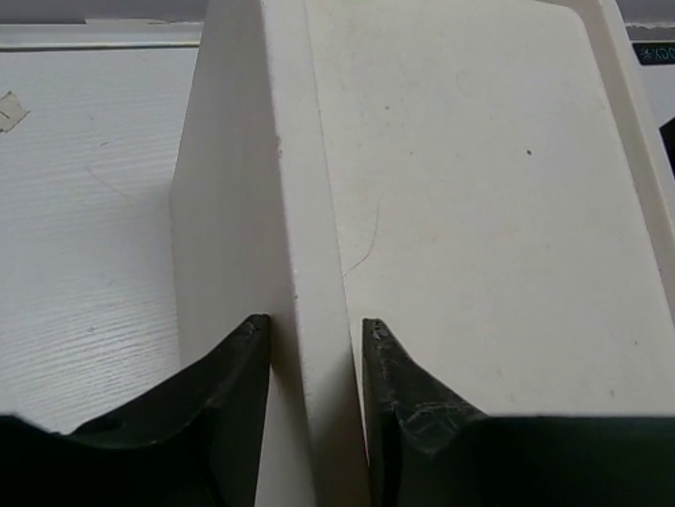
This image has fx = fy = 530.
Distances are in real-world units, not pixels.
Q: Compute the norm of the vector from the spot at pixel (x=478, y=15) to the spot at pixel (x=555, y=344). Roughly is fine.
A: 6 inches
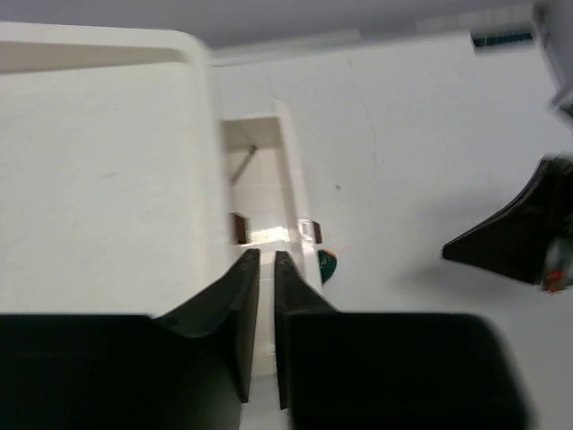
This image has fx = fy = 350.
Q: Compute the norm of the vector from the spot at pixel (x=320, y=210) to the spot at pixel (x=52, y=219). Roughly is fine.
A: 13 inches
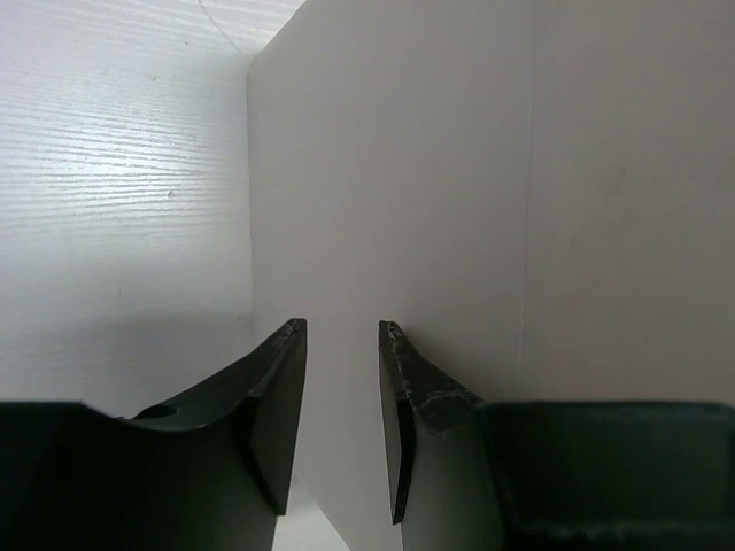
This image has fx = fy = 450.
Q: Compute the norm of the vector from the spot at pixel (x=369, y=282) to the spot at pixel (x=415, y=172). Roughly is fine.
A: 2 inches
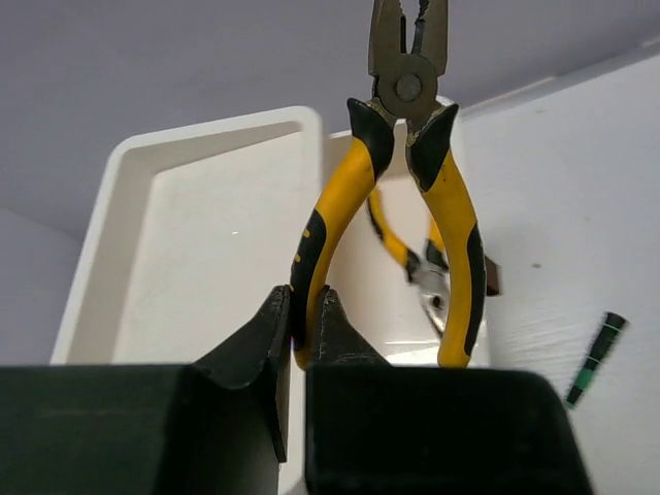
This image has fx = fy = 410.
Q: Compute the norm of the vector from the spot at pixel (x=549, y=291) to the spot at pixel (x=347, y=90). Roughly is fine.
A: 13 inches
